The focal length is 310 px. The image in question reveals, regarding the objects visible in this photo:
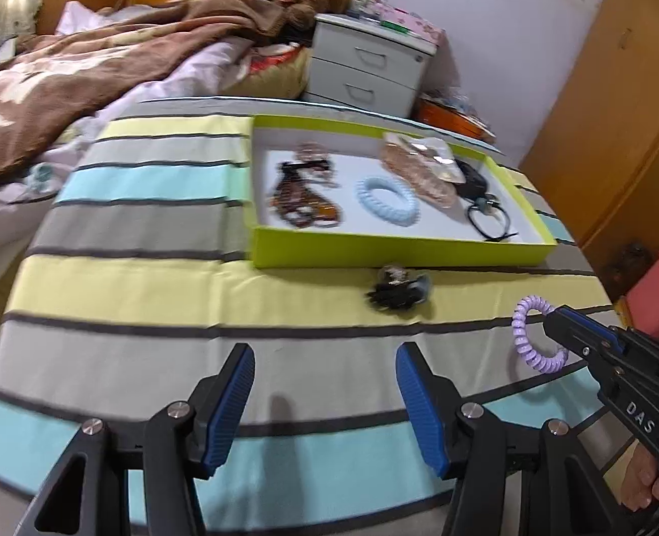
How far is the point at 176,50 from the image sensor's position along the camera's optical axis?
0.575 m

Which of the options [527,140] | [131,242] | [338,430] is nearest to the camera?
[338,430]

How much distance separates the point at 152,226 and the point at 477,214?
29.0 cm

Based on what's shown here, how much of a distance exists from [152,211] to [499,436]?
0.753ft

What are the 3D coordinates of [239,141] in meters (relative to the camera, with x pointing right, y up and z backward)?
(-0.085, 0.120, -0.269)

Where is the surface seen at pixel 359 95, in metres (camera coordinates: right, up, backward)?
(0.105, 0.597, -0.953)

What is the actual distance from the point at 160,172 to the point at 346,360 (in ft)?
0.673

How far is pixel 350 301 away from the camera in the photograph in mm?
186

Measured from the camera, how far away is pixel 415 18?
912mm

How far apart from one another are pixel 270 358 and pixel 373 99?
1.031 metres

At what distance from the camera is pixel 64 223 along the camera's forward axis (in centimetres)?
16.5

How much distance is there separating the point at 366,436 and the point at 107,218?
0.713 ft

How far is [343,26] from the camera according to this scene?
78.2 centimetres

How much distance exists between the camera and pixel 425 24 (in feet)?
2.988

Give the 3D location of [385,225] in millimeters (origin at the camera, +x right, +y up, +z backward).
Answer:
(43, 33, -235)

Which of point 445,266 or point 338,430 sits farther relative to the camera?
point 445,266

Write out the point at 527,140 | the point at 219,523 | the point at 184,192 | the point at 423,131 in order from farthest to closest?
1. the point at 527,140
2. the point at 423,131
3. the point at 184,192
4. the point at 219,523

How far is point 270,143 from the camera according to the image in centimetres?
26.8

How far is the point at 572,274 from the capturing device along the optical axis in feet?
0.914

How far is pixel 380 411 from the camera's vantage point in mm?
147

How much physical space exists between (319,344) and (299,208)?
0.101 m

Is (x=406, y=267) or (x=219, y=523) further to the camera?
(x=406, y=267)

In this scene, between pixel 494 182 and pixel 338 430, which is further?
pixel 494 182
